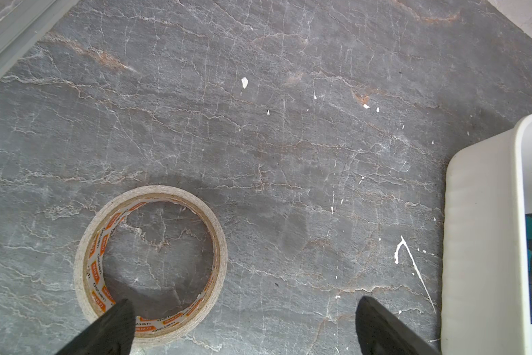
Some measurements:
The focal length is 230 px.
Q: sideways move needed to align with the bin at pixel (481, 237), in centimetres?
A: 19.5 centimeters right, approximately.
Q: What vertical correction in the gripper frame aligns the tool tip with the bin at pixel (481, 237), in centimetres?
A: You'd move 3.1 centimeters down.
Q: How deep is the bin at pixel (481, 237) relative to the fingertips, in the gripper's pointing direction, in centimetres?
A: Something like 8.8 centimeters.
